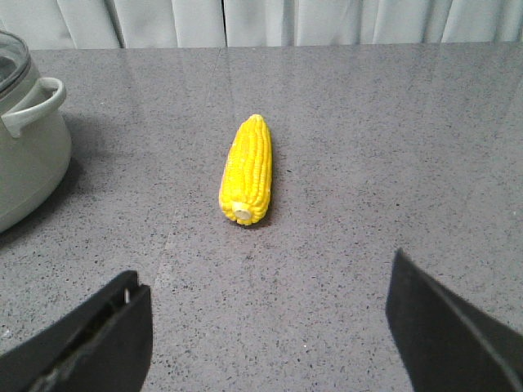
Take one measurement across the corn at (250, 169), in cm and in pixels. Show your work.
Physical size ~ 5.0 cm
Opposite edges: (225, 168), (271, 171)
Apparent size = sqrt((271 - 225)**2 + (171 - 168)**2) = 46 px
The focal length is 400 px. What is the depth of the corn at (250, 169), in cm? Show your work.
Distance from the camera = focal length * physical size / apparent size = 400 * 5.0 / 46 = 43.5 cm
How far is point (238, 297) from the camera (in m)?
0.353
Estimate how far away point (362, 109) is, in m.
0.573
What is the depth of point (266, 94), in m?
0.616
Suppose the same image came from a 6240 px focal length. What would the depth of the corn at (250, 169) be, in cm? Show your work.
Distance from the camera = focal length * physical size / apparent size = 6240 * 5.0 / 46 = 678.3 cm
